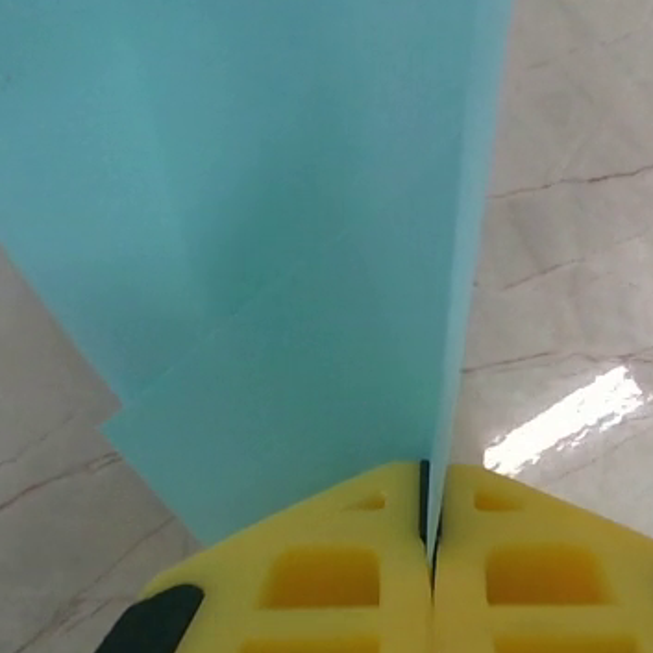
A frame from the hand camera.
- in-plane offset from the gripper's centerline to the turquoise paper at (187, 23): 2.9 centimeters to the left, then 5.7 centimeters up.
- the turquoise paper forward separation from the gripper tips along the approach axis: 2.0 centimeters.
